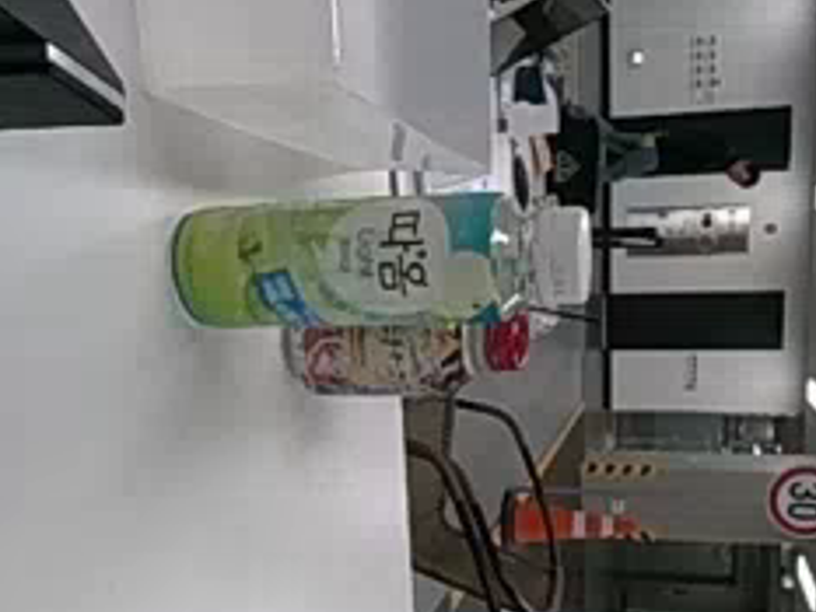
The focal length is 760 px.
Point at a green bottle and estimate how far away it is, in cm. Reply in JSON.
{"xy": [390, 260], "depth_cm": 31.3}
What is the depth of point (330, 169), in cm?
52.0
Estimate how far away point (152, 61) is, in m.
0.329
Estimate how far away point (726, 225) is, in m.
10.612
